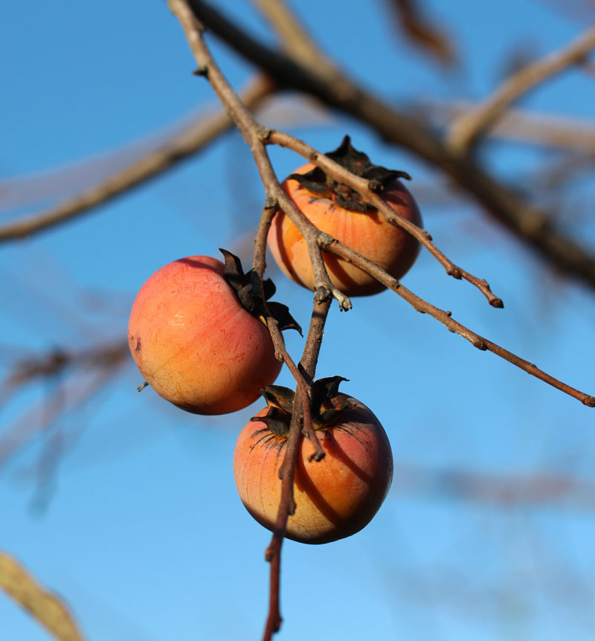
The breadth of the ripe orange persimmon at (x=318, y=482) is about 3.7 cm.
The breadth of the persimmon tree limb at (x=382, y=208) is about 0.3 cm.
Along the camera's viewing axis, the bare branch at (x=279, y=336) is 26.3 cm out.
